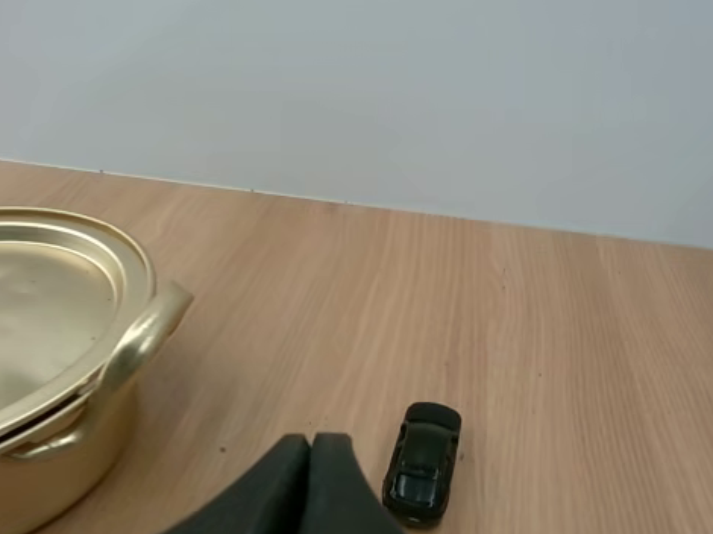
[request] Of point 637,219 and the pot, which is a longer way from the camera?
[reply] Point 637,219.
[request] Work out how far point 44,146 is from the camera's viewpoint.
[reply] 52.7 cm.
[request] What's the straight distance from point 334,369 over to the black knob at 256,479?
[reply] Not in this picture.
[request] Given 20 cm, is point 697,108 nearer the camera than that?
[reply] No.
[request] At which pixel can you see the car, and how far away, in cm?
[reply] 424,483, 23.5 cm
